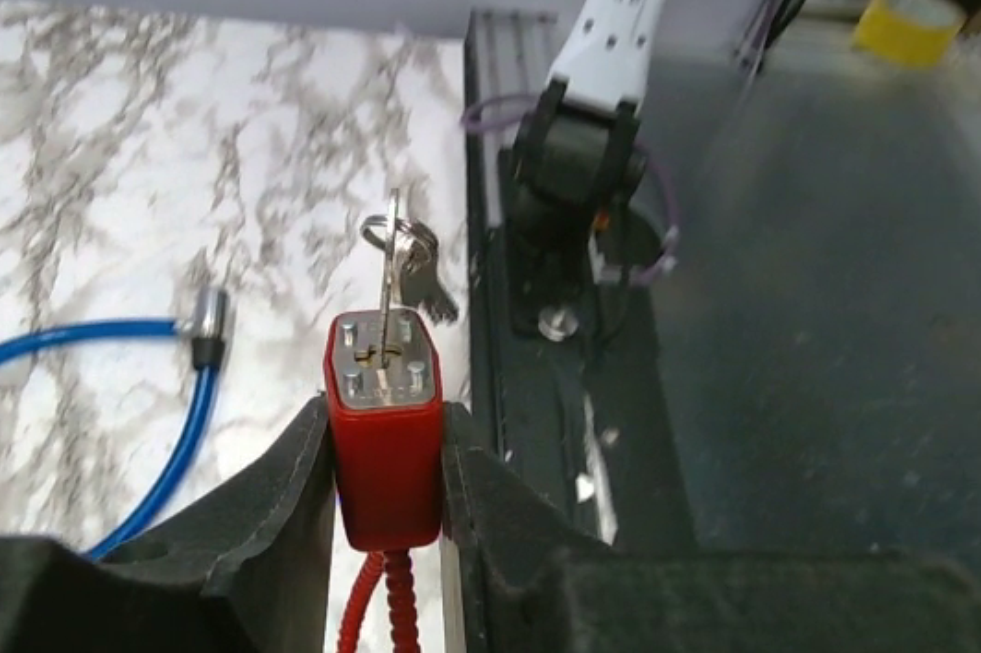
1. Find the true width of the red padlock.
1.7 cm
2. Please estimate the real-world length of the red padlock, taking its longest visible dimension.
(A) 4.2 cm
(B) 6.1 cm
(A) 4.2 cm
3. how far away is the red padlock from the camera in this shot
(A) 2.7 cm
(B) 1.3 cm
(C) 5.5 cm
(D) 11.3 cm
(D) 11.3 cm
